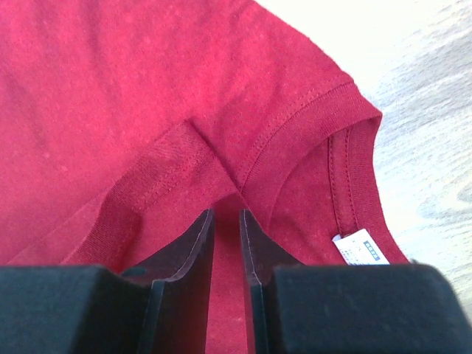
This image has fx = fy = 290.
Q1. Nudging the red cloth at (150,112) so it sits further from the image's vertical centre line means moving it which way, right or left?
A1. left

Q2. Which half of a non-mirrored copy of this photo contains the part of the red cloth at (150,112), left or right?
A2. left

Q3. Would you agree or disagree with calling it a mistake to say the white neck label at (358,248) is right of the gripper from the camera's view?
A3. disagree

